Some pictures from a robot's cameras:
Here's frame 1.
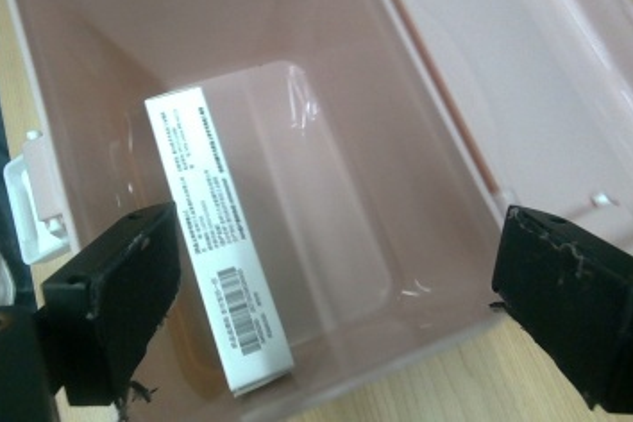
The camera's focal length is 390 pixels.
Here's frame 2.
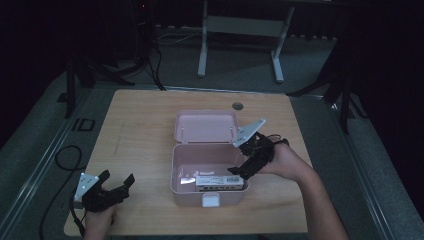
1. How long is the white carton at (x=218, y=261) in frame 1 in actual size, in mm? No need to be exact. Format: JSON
{"result_mm": 141}
